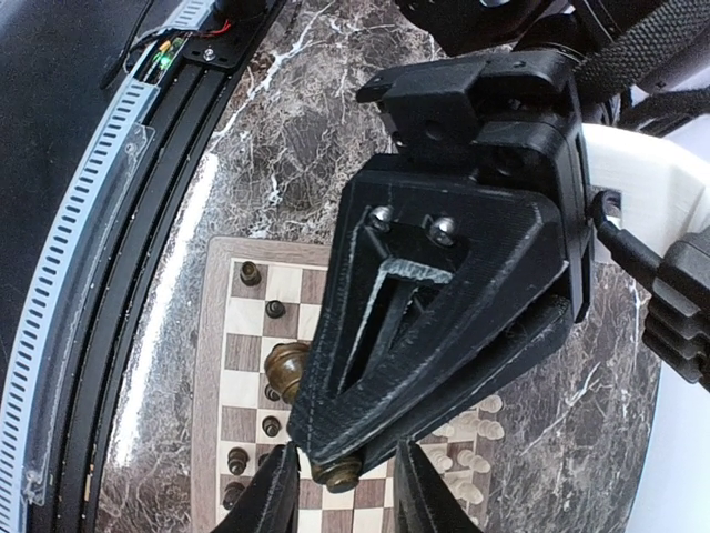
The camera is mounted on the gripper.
point [607, 435] ↔ point [588, 191] distance (cm): 49
dist point [200, 74] to point [357, 434] (cm): 42
distance point [465, 212] to point [257, 24] (cm): 44
nearest to cam (point [588, 191]|point [200, 74]): point [588, 191]
shallower of point [465, 212] and point [607, 435]: point [465, 212]
